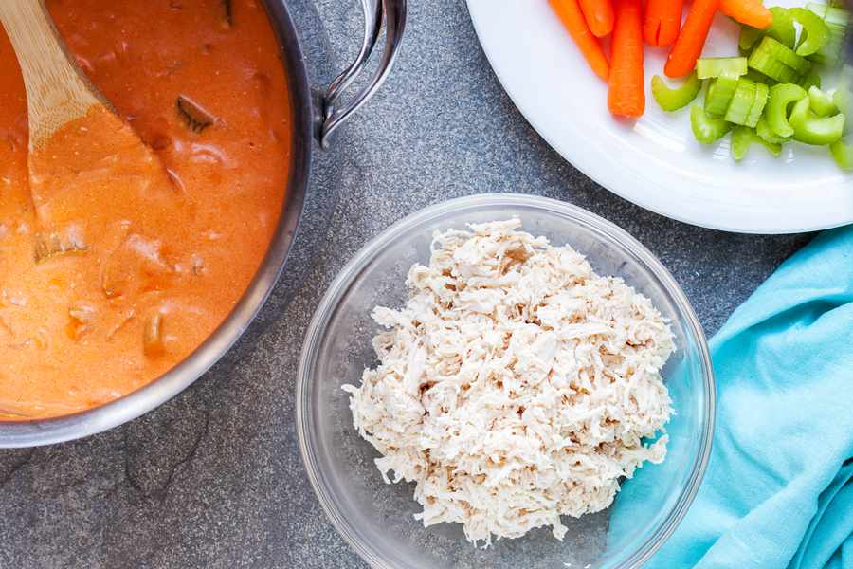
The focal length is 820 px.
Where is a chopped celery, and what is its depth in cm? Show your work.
Position in the image: (814, 125)
Opposite edges: (790, 117), (841, 135)
Span in pixels = √((841 - 790)² + (135 - 117)²) = 54 px
Actual span ≈ 2.6 cm
Distance from the camera = focal length × actual span / span in pixels = 820 × 2.6 / 54 = 39.5 cm
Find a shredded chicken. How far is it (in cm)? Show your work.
Position in the image: (514, 383)
Opposite edges: (377, 466), (650, 303)
Span in pixels = √((650 - 377)² + (466 - 303)²) = 318 px
Actual span ≈ 13.8 cm
Distance from the camera = focal length × actual span / span in pixels = 820 × 13.8 / 318 = 35.6 cm
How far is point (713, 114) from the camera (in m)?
0.397
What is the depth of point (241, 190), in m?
0.320
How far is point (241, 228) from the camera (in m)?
0.319
